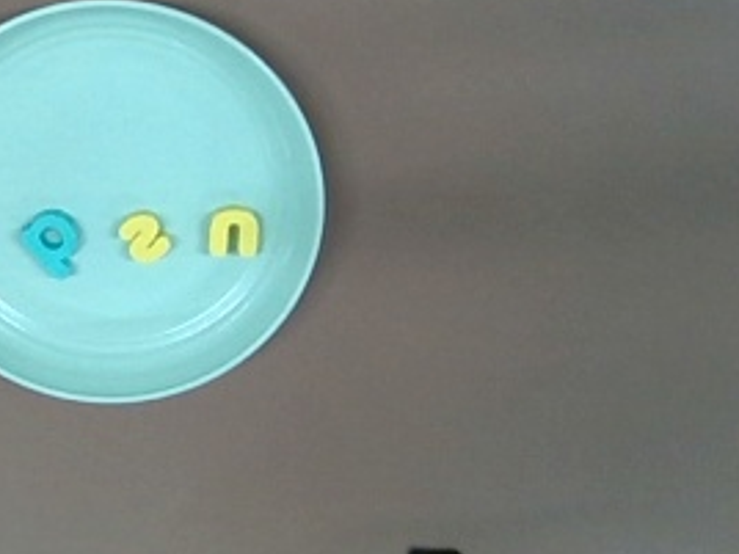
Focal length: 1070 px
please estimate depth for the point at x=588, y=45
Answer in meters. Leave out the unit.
0.516

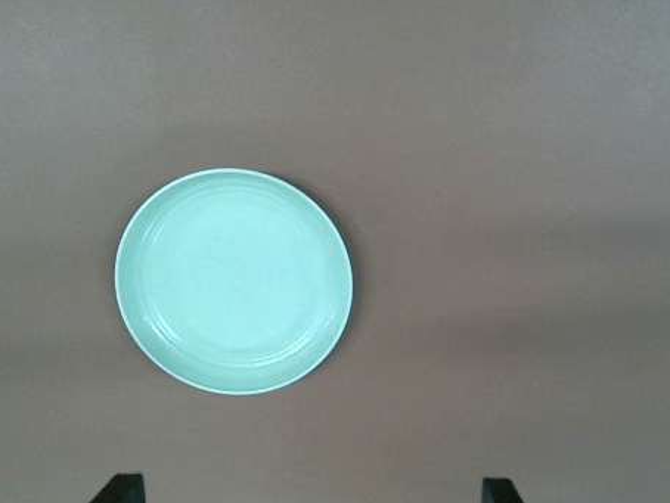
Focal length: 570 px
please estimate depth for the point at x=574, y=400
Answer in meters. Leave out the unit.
0.532

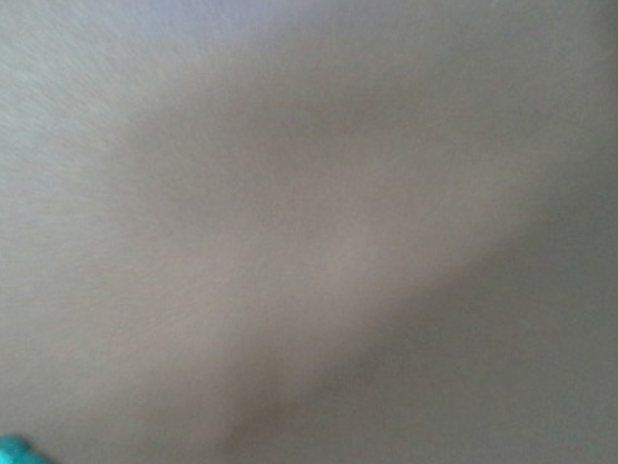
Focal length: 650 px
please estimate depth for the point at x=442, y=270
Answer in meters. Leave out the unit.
0.166

